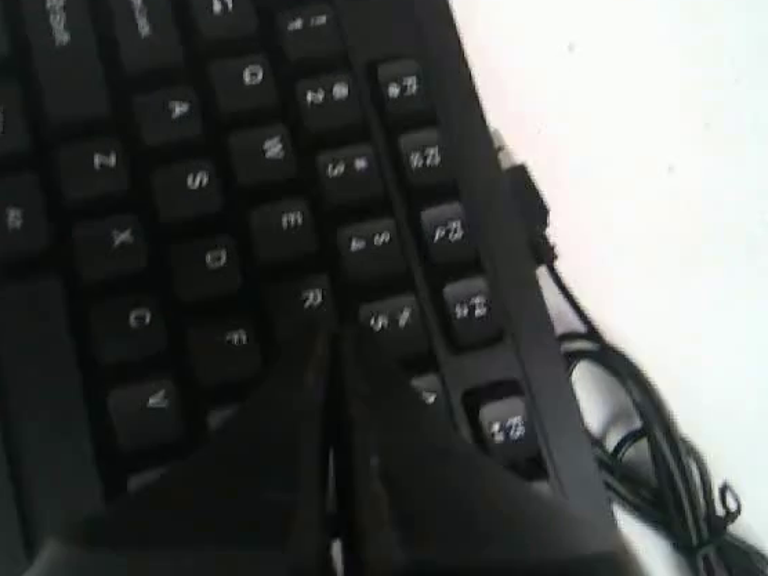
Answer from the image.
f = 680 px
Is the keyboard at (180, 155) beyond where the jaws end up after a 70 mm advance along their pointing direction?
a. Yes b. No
b
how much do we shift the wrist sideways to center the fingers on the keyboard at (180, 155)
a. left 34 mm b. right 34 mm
a
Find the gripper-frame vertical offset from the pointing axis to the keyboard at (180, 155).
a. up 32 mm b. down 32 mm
a
